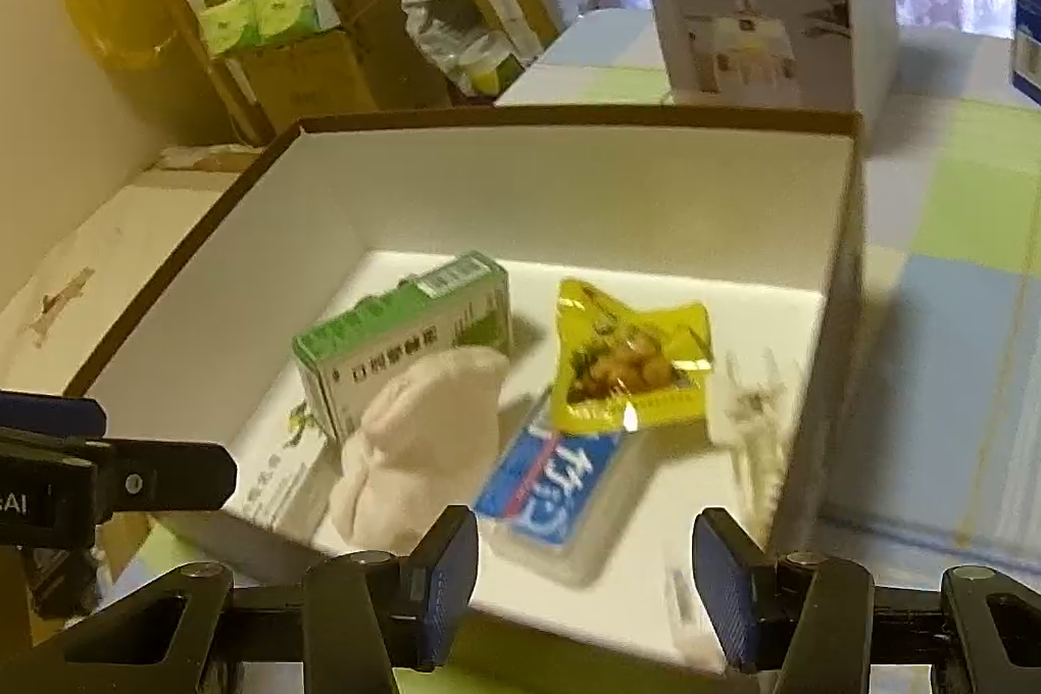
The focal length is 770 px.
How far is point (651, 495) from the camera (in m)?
0.34
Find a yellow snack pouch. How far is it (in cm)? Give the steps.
Pixel: (634, 369)
Edge pixels: (561, 355), (711, 364)
Span in pixels = sqrt((711 - 561)**2 + (364 - 355)**2) = 150 px
Real span ~ 6.9 cm
Distance = focal length * real span / span in pixels = 770 * 6.9 / 150 = 35.4 cm
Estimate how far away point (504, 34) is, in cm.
106.0
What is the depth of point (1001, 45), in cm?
51.2
